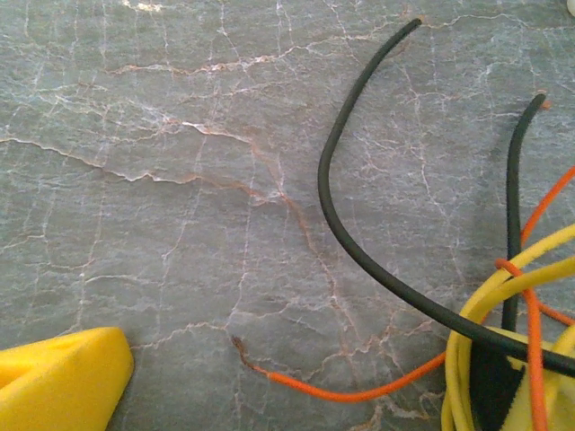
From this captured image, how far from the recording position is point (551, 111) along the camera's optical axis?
12.3cm

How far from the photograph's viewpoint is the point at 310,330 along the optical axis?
0.10 m

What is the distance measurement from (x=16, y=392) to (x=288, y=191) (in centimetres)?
8.0

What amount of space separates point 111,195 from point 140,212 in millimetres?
11

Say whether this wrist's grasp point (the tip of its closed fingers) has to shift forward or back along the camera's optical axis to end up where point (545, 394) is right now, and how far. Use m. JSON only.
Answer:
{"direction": "back", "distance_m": 0.031}

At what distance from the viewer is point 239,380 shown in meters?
0.09

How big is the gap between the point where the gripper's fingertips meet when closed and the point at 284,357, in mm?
4

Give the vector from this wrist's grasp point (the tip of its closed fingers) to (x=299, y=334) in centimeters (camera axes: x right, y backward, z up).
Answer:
(0.3, -0.4, 0.2)

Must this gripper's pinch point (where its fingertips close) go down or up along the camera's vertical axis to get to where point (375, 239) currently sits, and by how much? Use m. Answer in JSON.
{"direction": "up", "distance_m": 0.028}

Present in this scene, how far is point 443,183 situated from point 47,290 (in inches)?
4.87

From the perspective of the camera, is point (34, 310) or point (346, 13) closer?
point (34, 310)

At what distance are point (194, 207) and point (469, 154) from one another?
9.1 centimetres

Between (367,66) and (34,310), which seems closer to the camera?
(34,310)

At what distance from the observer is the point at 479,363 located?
0.08m

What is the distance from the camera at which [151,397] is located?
91 mm

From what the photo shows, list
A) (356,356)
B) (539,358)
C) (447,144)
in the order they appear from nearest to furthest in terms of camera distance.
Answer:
1. (539,358)
2. (356,356)
3. (447,144)

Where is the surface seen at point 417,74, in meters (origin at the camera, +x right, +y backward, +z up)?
(0.049, -0.127, 0.051)

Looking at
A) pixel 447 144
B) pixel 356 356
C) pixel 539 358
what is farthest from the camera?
pixel 447 144

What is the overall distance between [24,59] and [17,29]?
1.5 cm

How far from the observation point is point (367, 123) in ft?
0.39

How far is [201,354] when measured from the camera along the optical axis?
3.75 inches

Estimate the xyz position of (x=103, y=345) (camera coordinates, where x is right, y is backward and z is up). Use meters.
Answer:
(-0.044, -0.085, -0.031)

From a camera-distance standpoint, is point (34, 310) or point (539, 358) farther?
point (34, 310)

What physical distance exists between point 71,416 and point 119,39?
12.2 centimetres

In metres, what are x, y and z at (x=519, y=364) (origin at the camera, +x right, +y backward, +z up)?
(0.047, -0.070, -0.030)

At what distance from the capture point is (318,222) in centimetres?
10.8

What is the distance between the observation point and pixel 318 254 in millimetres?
105
